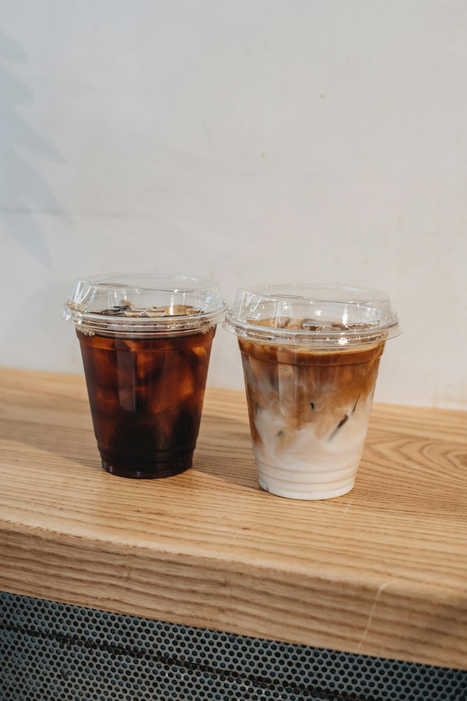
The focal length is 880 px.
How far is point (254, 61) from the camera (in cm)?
69.1
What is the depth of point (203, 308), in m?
0.541
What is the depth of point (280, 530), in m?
0.482
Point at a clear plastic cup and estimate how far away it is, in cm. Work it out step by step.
Pixel: (309, 381)
Edges: (305, 497), (314, 284)
Size in pixels = √((314 - 305)² + (497 - 284)²) = 213 px
Actual size ≈ 12.2 cm
Distance = focal length × actual size / size in pixels = 880 × 12.2 / 213 = 50.4 cm
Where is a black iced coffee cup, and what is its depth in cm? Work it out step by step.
Pixel: (145, 366)
Edges: (144, 276), (147, 476)
Size in pixels = √((147 - 144)² + (476 - 276)²) = 200 px
Actual size ≈ 12.2 cm
Distance = focal length × actual size / size in pixels = 880 × 12.2 / 200 = 53.7 cm
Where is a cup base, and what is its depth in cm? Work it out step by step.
Pixel: (307, 493)
Edges: (259, 486), (350, 490)
Size in pixels = √((350 - 259)² + (490 - 486)²) = 91 px
Actual size ≈ 5.4 cm
Distance = focal length × actual size / size in pixels = 880 × 5.4 / 91 = 52.2 cm
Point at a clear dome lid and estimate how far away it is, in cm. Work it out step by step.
Pixel: (312, 315)
Edges: (227, 313), (398, 319)
Size in pixels = √((398 - 227)² + (319 - 313)²) = 171 px
Actual size ≈ 10.0 cm
Distance = focal length × actual size / size in pixels = 880 × 10.0 / 171 = 51.5 cm
